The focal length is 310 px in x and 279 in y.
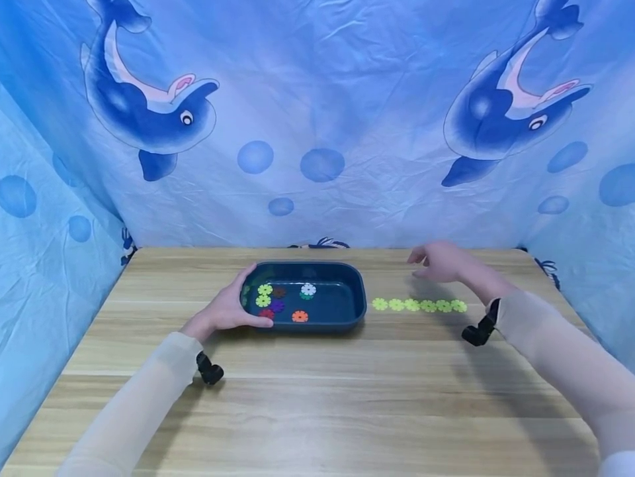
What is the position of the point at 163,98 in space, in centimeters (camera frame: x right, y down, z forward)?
(-25.8, -26.1, 49.9)

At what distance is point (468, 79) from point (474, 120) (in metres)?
0.086

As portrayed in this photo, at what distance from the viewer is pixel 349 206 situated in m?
0.695

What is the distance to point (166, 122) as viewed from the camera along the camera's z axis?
53.3 cm

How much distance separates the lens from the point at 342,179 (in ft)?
2.121

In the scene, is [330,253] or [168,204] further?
[330,253]

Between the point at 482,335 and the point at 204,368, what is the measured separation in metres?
0.429

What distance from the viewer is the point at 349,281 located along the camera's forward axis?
2.303 feet

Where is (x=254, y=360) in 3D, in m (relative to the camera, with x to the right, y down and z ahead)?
(-0.117, 0.251, 0.562)

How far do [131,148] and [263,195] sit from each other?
0.276 m

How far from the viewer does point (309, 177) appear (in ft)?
2.118

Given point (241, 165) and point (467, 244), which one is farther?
point (467, 244)

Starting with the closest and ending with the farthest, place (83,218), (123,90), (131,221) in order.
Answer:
1. (123,90)
2. (83,218)
3. (131,221)

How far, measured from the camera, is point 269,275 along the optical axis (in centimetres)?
70.4

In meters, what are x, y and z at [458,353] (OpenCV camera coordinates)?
(0.262, 0.239, 0.595)

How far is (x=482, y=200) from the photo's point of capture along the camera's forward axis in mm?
684

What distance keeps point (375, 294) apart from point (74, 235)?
635 millimetres

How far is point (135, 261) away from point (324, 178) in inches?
20.64

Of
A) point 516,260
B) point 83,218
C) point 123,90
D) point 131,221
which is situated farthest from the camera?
point 516,260

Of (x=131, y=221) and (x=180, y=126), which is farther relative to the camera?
(x=131, y=221)

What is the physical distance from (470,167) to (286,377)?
22.32 inches

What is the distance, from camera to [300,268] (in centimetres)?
71.7

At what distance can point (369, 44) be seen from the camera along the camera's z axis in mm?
448
